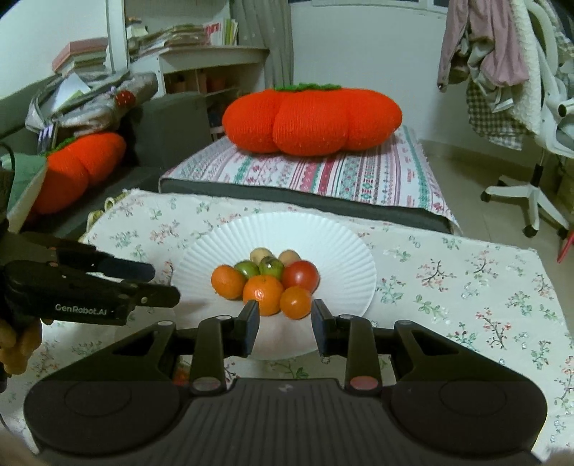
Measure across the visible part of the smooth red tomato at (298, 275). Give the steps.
Physical span ≈ 3.7 cm
Endpoints: (283, 273), (319, 278)
Span in pixels = √((319 - 283)² + (278 - 273)²) = 36 px
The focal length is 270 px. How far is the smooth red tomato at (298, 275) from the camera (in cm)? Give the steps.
Depth = focal length × physical span / span in pixels = 270 × 3.7 / 36 = 27.8 cm
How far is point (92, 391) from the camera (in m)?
0.04
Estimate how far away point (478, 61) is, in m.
0.61
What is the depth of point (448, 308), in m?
0.26
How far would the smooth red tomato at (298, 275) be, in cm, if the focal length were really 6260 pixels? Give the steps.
Depth = focal length × physical span / span in pixels = 6260 × 3.7 / 36 = 643.4 cm
